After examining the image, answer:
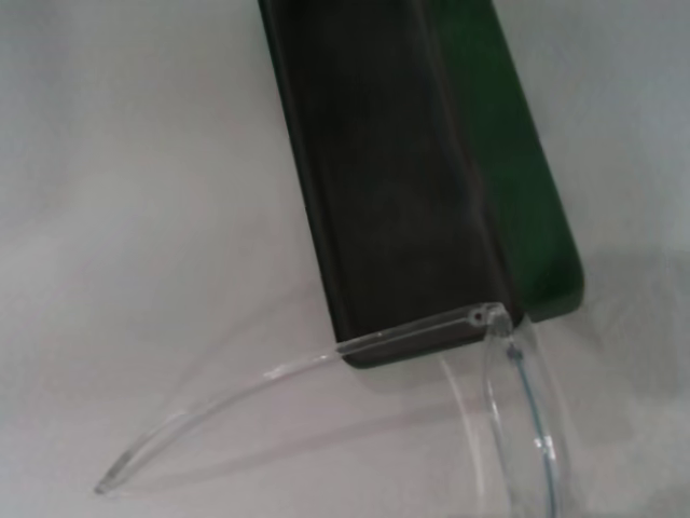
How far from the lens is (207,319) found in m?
0.235

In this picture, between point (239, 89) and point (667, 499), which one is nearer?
point (667, 499)

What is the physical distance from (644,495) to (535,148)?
0.117 meters

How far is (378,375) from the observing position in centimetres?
22.4

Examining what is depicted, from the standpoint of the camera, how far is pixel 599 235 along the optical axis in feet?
0.779

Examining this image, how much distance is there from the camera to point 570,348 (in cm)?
22.5

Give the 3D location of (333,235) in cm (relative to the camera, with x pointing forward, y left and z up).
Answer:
(23.4, 0.7, 0.9)

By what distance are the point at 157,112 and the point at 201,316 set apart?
86 mm

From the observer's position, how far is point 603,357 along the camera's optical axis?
0.734 feet

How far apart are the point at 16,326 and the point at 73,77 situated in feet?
0.339

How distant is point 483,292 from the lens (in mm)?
225

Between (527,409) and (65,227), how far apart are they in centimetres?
18.0

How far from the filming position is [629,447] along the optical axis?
0.215m

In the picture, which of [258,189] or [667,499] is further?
[258,189]

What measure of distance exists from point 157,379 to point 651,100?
211mm

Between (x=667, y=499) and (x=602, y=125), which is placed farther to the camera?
(x=602, y=125)

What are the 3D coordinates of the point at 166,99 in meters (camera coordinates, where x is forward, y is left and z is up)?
(0.263, 0.074, 0.064)

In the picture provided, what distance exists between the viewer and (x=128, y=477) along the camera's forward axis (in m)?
0.218

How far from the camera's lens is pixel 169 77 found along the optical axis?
0.873 feet

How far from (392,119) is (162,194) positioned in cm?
9.2

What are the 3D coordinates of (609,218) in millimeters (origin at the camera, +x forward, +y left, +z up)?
(239, -94, 15)
